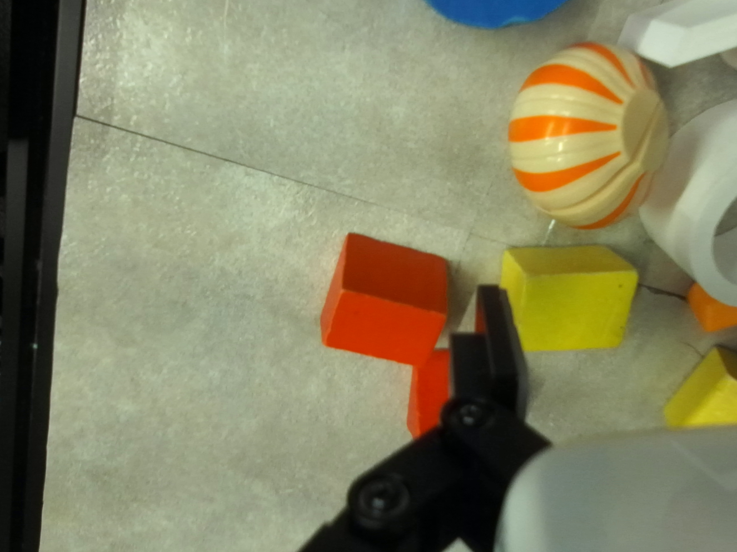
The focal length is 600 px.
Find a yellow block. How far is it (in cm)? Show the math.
Pixel: (568, 299)
Edge pixels: (568, 246), (570, 349)
Span in pixels = √((570 - 568)² + (349 - 246)²) = 103 px
True span ≈ 3.8 cm
Distance from the camera = focal length · true span / span in pixels = 600 · 3.8 / 103 = 22.1 cm
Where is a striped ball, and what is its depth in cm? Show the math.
Pixel: (573, 135)
Edge pixels: (559, 223), (615, 46)
Span in pixels = √((615 - 559)² + (223 - 46)²) = 186 px
True span ≈ 5.3 cm
Distance from the camera = focal length · true span / span in pixels = 600 · 5.3 / 186 = 17.1 cm
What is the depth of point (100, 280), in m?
0.223
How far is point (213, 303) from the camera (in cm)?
23.3
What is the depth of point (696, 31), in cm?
16.2
